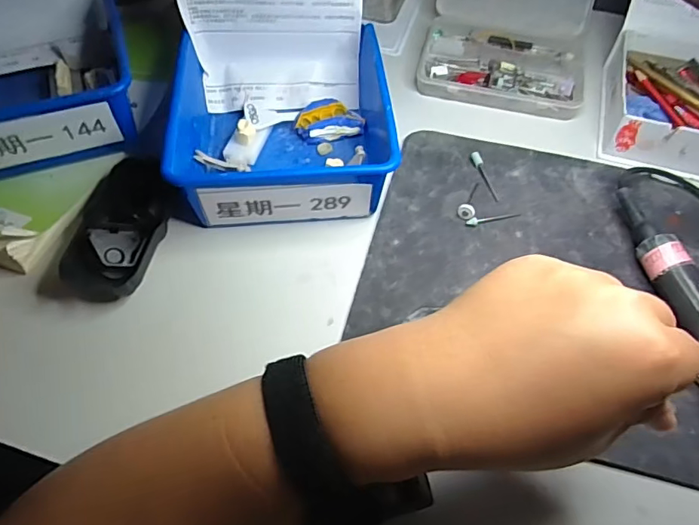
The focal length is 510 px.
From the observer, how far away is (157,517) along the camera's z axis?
0.199m

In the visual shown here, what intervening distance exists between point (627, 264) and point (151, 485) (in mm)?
340

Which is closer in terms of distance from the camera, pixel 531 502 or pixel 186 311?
pixel 531 502

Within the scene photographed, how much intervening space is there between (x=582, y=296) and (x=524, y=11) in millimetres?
427

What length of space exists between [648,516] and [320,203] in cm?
27.4

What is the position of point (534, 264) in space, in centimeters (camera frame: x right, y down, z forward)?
(8.1, 0.1, 22.0)

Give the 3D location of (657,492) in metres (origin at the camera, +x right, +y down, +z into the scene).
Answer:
(0.174, 0.129, 0.286)

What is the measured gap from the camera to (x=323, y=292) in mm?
356

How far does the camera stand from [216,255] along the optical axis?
0.371 metres

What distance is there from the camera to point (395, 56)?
1.658ft

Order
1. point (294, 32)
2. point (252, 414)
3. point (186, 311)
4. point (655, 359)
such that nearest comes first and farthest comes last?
1. point (655, 359)
2. point (252, 414)
3. point (186, 311)
4. point (294, 32)

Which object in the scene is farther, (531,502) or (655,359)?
(531,502)

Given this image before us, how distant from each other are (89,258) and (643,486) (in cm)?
36.8

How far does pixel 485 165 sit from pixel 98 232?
300mm

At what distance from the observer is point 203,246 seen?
0.372m

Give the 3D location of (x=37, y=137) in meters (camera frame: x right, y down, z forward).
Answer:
(-0.222, -0.089, 0.363)

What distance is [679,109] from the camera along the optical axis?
445 millimetres

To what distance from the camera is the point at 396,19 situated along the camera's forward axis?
0.544 m

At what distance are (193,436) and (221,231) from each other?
7.71 inches

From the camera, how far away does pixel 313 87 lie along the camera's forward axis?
1.473 feet

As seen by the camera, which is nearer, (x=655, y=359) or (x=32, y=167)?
(x=655, y=359)

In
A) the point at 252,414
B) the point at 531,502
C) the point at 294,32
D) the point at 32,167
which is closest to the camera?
the point at 252,414

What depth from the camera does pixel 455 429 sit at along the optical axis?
185mm
